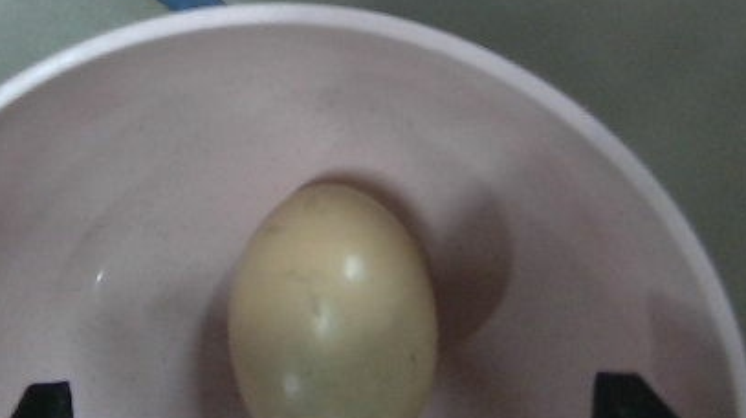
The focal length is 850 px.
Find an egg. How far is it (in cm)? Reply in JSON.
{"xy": [332, 299], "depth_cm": 16.1}
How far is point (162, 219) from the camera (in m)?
0.189
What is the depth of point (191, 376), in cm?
19.4
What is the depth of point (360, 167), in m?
0.186
